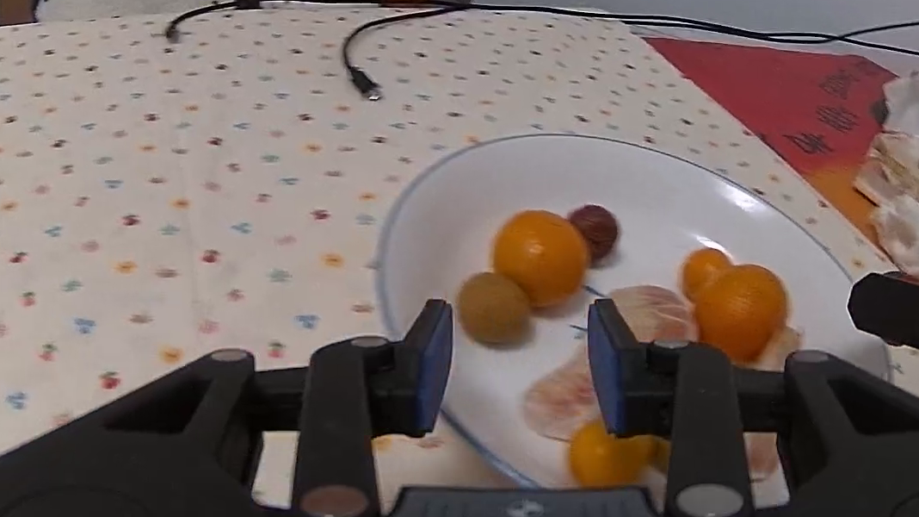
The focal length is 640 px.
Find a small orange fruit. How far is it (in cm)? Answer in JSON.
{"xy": [536, 250], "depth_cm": 24.3}
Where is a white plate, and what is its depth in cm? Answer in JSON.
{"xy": [669, 207], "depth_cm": 31.4}
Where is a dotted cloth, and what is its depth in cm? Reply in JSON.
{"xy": [72, 211], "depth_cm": 23.7}
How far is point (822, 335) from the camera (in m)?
0.25
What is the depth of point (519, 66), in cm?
46.4
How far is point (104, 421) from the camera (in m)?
0.07
